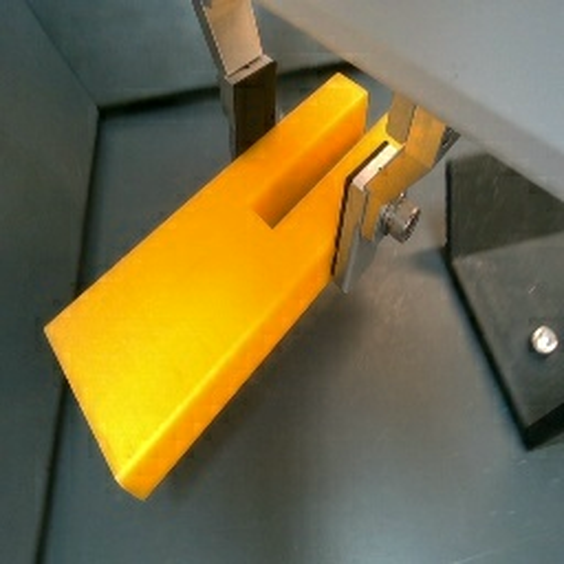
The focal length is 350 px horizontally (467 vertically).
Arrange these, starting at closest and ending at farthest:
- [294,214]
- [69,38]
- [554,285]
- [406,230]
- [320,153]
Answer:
[406,230] → [294,214] → [320,153] → [554,285] → [69,38]

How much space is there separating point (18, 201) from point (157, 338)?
0.433ft

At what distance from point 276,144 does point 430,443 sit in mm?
120

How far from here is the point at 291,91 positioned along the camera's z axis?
0.879ft

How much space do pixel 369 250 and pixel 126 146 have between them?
0.199 m

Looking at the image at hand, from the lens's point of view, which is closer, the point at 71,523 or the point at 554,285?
the point at 71,523

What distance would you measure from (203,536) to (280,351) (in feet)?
0.231

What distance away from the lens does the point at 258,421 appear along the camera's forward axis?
0.161 metres

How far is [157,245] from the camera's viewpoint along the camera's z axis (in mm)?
117

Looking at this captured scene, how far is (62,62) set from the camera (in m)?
0.240

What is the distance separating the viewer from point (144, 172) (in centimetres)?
23.3

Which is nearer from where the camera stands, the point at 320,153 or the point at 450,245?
the point at 320,153

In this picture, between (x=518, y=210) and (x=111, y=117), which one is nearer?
(x=518, y=210)

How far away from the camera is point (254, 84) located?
12.9 cm

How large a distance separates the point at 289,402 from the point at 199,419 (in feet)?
0.230

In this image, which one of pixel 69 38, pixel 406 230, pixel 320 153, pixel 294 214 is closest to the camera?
pixel 406 230

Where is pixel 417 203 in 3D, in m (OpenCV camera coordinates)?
(0.089, -0.038, 0.216)

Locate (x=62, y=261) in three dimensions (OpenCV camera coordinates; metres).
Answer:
(-0.116, -0.010, 0.186)

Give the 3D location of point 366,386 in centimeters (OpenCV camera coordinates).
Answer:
(4.4, 3.7, 16.6)

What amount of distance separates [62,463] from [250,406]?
8.6 centimetres

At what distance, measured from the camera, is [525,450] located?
152 millimetres

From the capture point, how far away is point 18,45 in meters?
0.215

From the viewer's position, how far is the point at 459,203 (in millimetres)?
182
